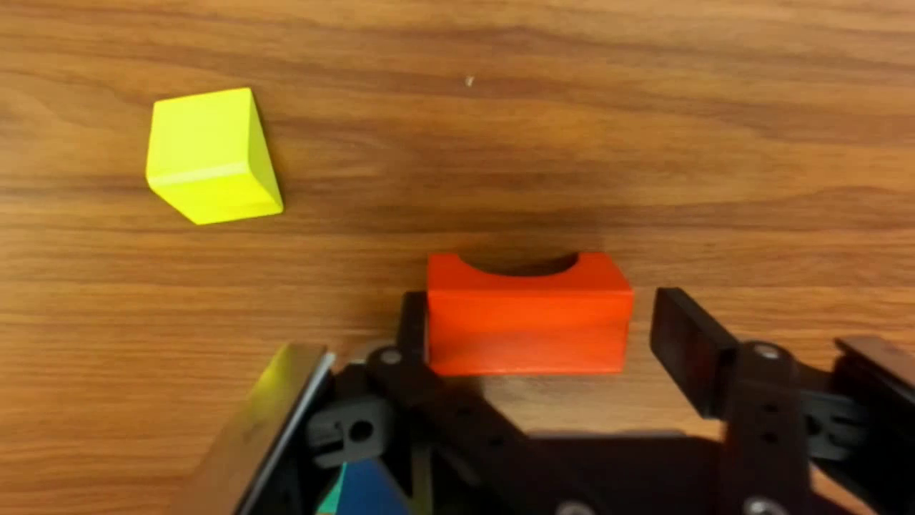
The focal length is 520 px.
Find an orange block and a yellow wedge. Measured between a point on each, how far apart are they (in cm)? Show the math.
Orange block: pixel (528, 332), depth ~ 15.4 cm
Yellow wedge: pixel (203, 153), depth ~ 14.6 cm
Difference across the image ~ 10.5 cm
Depth difference = 15.4 - 14.6 = 0.8 cm
Straight-line distance = sqrt(difference across the image**2 + depth difference**2) = sqrt(10.5**2 + 0.8**2) = 10.5 cm
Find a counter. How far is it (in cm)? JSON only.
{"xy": [643, 143], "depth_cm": 16.1}
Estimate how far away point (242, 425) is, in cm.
9.5
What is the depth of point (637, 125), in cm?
15.9
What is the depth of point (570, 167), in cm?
16.4
